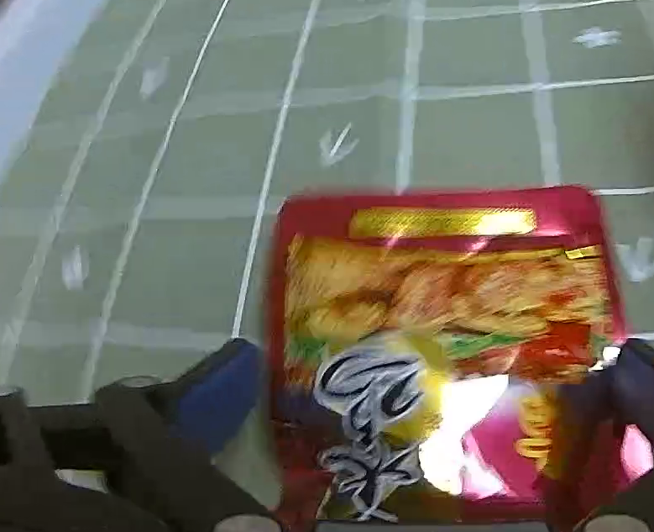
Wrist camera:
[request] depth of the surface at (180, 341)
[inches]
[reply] 7.5 in.
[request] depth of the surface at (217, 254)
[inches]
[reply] 8.0 in.
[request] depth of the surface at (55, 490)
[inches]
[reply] 2.5 in.
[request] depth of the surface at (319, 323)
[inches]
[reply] 5.4 in.
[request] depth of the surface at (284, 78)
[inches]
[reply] 9.5 in.
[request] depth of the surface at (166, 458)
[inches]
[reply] 2.9 in.
